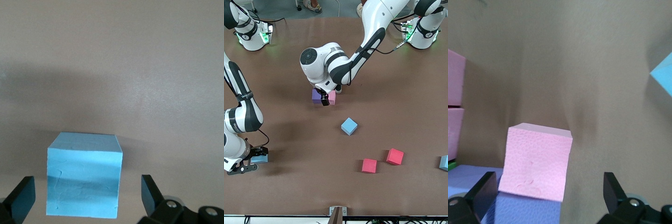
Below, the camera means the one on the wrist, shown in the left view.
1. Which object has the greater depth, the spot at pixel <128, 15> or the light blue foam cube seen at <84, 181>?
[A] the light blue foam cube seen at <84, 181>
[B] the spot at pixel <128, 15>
B
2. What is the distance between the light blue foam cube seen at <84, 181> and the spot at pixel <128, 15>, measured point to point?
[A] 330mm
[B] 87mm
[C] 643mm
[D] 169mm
D
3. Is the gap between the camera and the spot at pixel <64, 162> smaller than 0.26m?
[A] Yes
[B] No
A
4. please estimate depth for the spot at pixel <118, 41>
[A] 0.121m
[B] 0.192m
B
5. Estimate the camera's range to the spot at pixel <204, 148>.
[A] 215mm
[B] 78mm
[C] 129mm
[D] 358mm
A
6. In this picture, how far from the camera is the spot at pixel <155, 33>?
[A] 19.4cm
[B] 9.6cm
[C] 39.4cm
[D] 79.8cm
A
